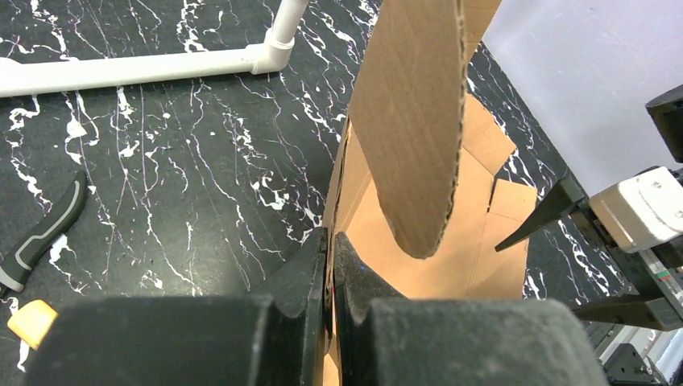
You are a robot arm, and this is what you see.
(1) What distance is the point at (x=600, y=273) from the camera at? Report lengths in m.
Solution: about 0.534 metres
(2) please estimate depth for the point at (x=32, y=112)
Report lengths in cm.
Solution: about 31.2 centimetres
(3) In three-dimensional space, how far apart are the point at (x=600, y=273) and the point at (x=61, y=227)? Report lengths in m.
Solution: about 0.690 metres
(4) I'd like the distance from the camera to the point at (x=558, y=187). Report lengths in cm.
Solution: about 29.0 centimetres
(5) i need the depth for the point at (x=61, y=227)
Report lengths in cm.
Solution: about 27.9 centimetres
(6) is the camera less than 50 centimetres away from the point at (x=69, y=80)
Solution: yes
